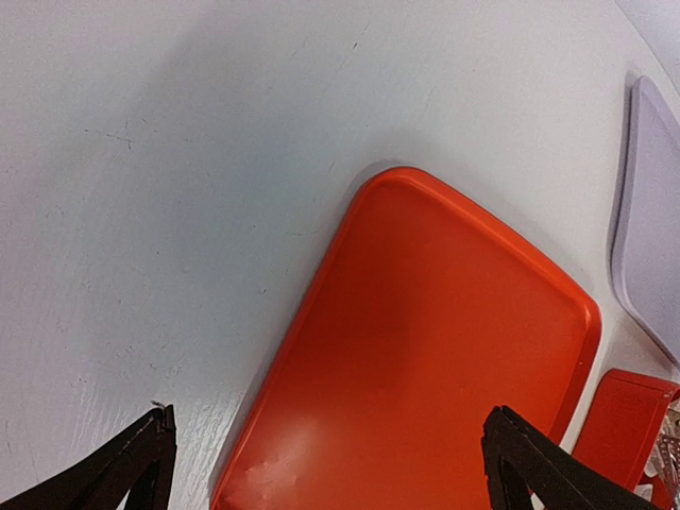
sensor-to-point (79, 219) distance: 4.6 inches
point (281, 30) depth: 5.5 inches
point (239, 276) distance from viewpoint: 5.3 inches
